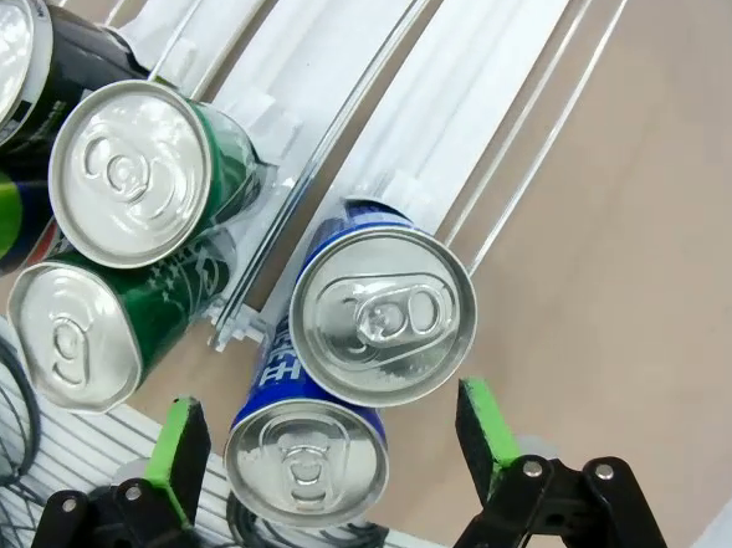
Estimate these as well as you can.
Operator: please estimate depth for the spot at x=373, y=8
(in centimetres)
Robot: 22.2 cm.
Operator: please estimate depth for the spot at x=5, y=351
(in centimetres)
Robot: 39.6 cm.
Operator: please estimate depth for the spot at x=175, y=295
(in centimetres)
Robot: 14.9 cm.
Operator: please estimate depth for the spot at x=479, y=240
(in centimetres)
Robot: 26.3 cm.
Operator: please estimate depth for the spot at x=556, y=42
(in centimetres)
Robot: 23.9 cm.
Operator: please estimate depth for the spot at x=423, y=11
(in centimetres)
Robot: 22.6 cm.
